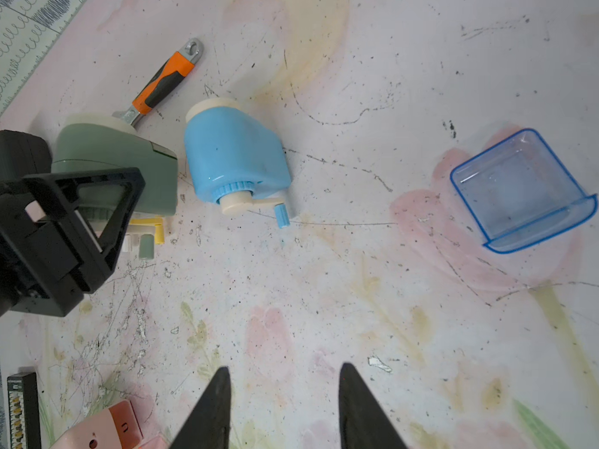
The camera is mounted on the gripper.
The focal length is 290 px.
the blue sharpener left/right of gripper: left
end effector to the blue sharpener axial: 143 millimeters
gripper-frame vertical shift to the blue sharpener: 31 millimeters up
